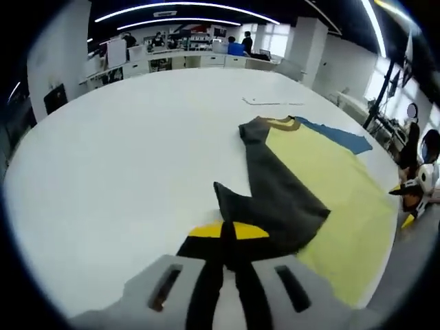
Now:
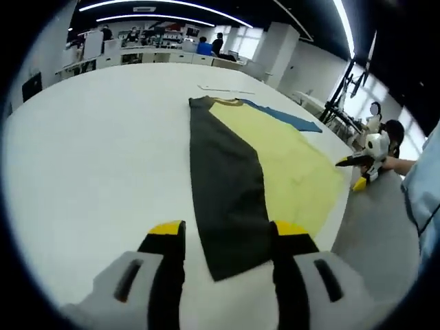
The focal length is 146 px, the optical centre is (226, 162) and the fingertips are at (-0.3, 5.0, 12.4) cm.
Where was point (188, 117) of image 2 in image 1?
[241, 152]
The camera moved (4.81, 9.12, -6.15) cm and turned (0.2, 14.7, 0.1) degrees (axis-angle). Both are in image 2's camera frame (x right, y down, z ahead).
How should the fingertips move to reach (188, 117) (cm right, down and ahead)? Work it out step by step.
In image 1: (241, 152)
Lens distortion: too large to triangulate
Depth ≈ 31.4 cm
Right of the camera ≈ -8.7 cm
Down from the camera ≈ -10.4 cm
From the fingertips = (right, down, depth) − fingertips = (-8.7, -10.4, 31.4) − (-0.3, 5.0, 12.4) = (-8.4, -15.4, 19.0) cm
Between the fingers? no
